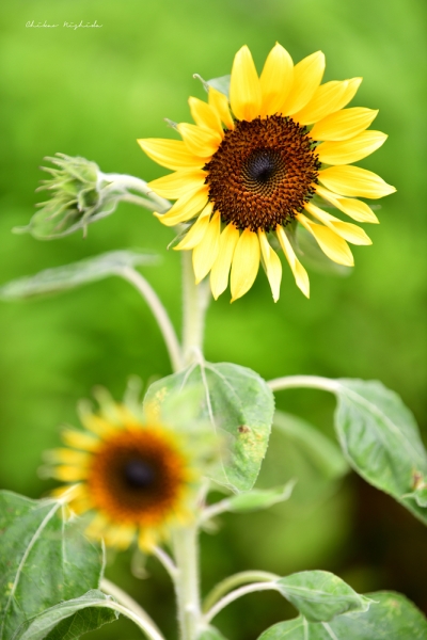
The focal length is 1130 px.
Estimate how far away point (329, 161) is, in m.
0.49
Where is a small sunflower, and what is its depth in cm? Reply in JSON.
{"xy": [268, 172], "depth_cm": 51.0}
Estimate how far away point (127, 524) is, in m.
0.47
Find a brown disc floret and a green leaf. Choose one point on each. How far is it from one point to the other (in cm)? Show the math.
Brown disc floret: pixel (263, 173), depth ≈ 51.0 cm
Green leaf: pixel (228, 415), depth ≈ 50.6 cm
Gap across the image ≈ 11.0 cm
Depth gap = 51.0 - 50.6 = 0.4 cm
Straight-line distance = √(gap across the image² + depth gap²) = √(11.0² + 0.4²) = 11.0 cm
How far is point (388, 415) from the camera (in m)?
0.62
